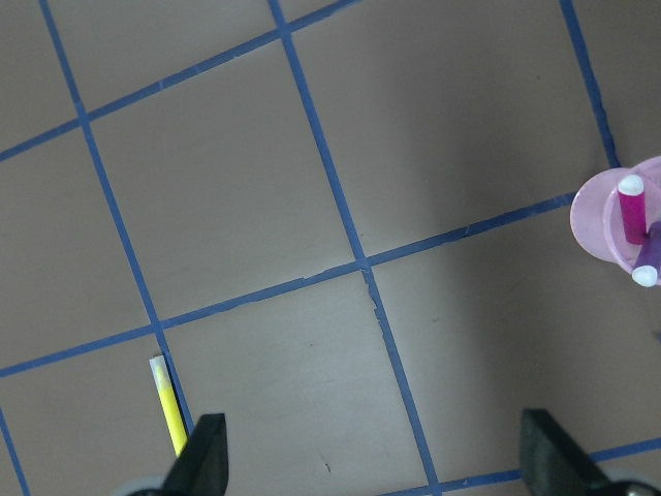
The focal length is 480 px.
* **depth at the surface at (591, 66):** 16.6 inches.
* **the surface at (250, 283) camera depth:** 19.9 inches.
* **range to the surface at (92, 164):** 20.7 inches.
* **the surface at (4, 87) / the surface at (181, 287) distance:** 12.1 inches.
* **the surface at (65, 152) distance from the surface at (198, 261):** 7.8 inches.
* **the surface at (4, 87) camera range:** 21.2 inches.
